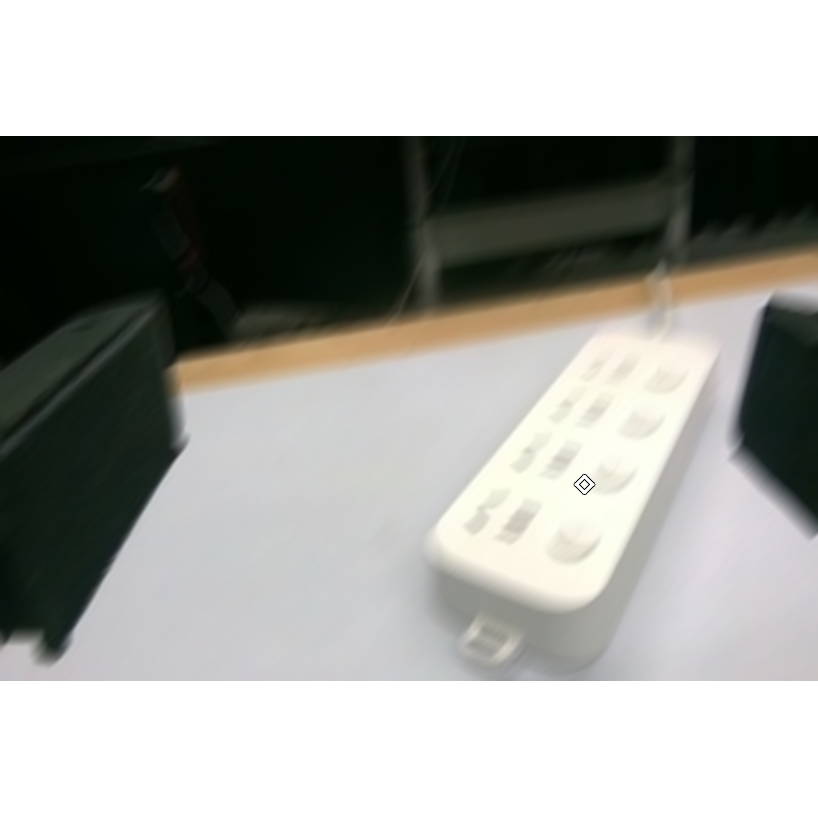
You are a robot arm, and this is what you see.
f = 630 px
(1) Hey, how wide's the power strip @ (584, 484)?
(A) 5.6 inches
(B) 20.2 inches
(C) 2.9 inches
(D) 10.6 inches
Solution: C
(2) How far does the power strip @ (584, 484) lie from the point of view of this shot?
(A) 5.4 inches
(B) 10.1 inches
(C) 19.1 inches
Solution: B
